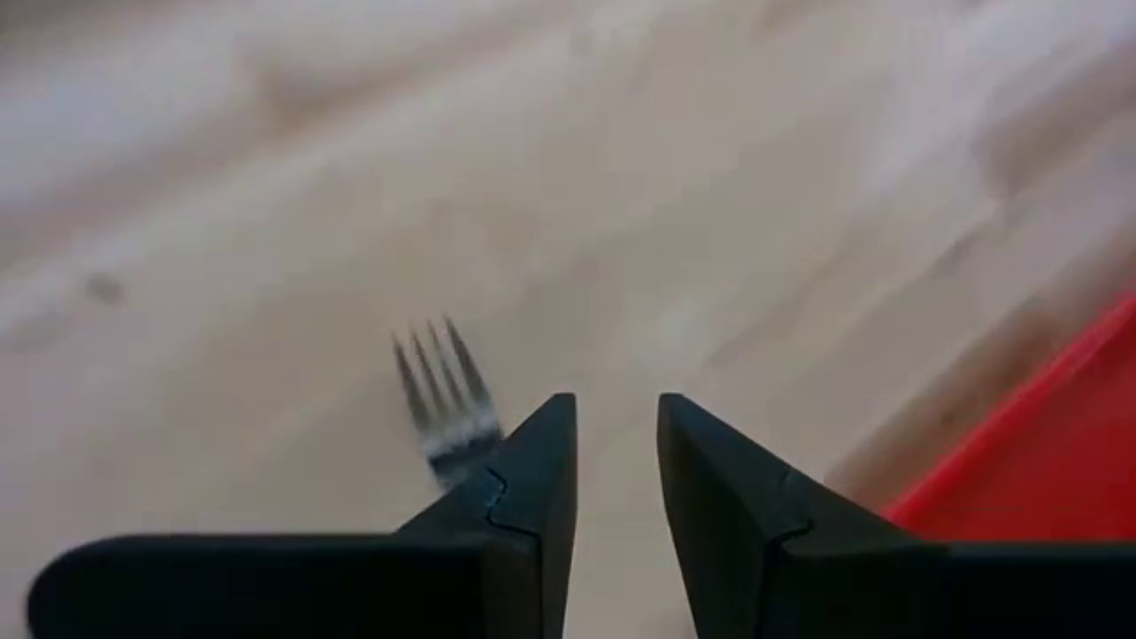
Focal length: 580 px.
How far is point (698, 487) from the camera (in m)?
0.082
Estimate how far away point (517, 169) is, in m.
0.255
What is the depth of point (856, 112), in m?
0.301
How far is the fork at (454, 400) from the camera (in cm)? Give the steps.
Physical size ≈ 3.1 cm
Edges: (412, 415), (486, 390)
Size in pixels = sqrt((486 - 412)^2 + (415 - 390)^2) = 78 px
Distance = focal length * physical size / size in pixels = 580 * 3.1 / 78 = 23.1 cm
